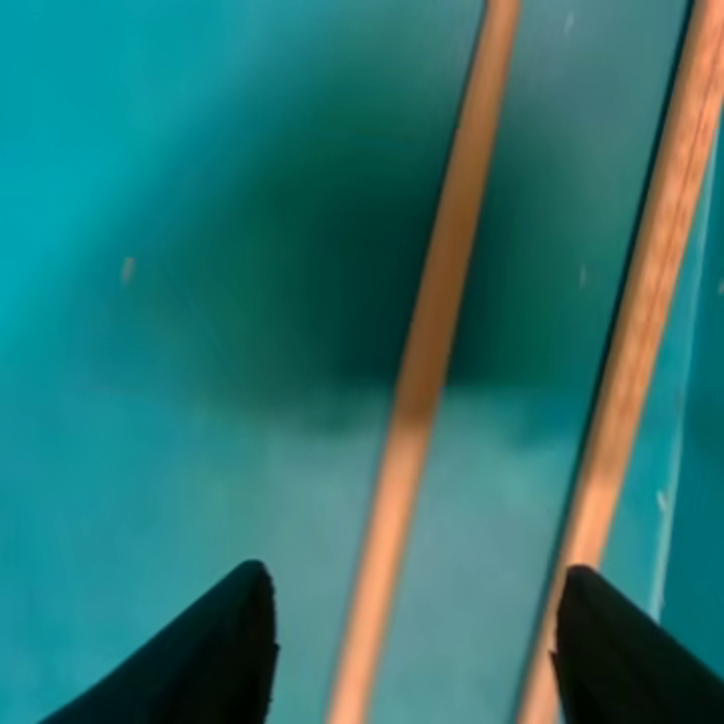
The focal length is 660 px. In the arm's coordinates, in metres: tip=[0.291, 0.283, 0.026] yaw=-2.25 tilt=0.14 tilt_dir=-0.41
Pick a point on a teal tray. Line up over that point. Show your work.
Teal tray: at (107, 188)
Going straight down, the gripper lands at: (418, 496)
Gap right in the image ≈ -0.054 m
Gap up in the image ≈ 0.057 m
Image right, in the arm's axes = (cos(yaw), sin(yaw)) = (cos(-2.25), sin(-2.25)) = (-0.628, -0.778)
Image up, in the arm's axes = (-sin(yaw), cos(yaw)) = (0.778, -0.628)
Move = gap right * image right + gap up * image up = -0.054 * (-0.628, -0.778) + 0.057 * (0.778, -0.628) = (0.078, 0.006) m
Goal = tip + move = (0.291, 0.283) + (0.078, 0.006) = (0.369, 0.289) m
Distance to move = sqrt(0.078^2 + 0.006^2) = 0.078 m
Already lined up (within 0.02 m)? 0.078 >= 0.02, so no
